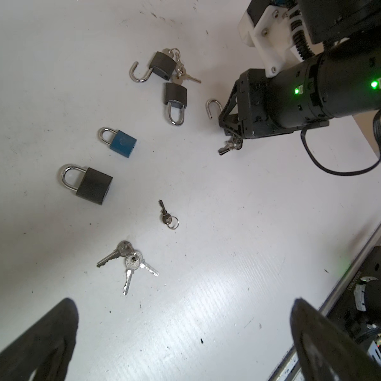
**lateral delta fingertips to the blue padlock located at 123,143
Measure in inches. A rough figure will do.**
Probably 3 inches to the left.

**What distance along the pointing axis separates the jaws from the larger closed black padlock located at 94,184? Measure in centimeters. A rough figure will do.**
Roughly 15 centimeters ahead of the tips.

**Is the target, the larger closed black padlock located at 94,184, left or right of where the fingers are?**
left

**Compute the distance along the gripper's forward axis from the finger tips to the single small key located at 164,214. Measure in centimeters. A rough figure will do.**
Around 16 centimeters to go.

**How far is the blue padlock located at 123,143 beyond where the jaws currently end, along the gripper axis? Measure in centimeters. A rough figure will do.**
19 centimeters.

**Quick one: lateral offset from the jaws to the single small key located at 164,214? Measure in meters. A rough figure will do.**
0.02 meters to the left or so.

